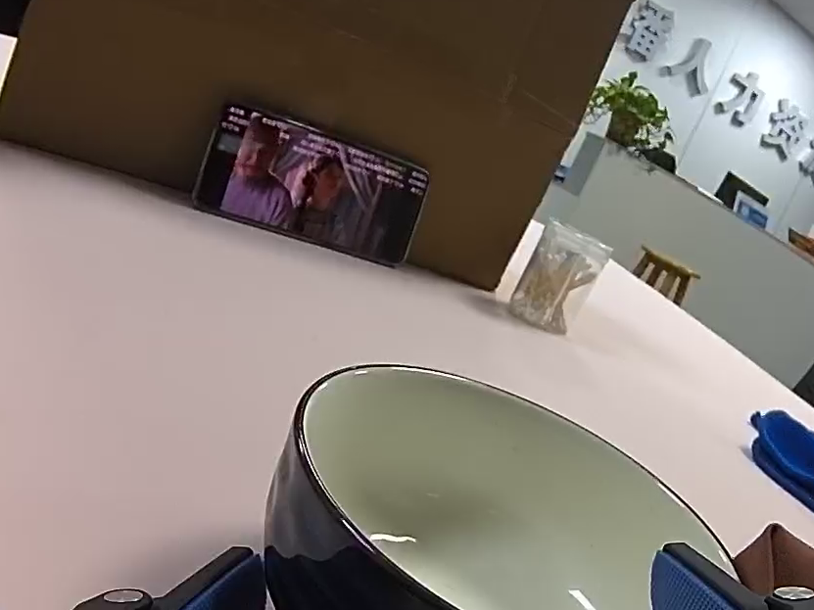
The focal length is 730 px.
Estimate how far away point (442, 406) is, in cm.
19.4
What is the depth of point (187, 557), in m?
0.175
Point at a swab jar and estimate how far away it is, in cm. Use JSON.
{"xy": [554, 288], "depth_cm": 57.3}
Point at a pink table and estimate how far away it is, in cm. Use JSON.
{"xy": [70, 391], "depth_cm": 21.4}
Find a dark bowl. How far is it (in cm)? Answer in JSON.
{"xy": [491, 518], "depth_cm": 20.0}
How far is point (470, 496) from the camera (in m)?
0.199
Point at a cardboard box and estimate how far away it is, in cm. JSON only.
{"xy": [305, 28], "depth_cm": 45.7}
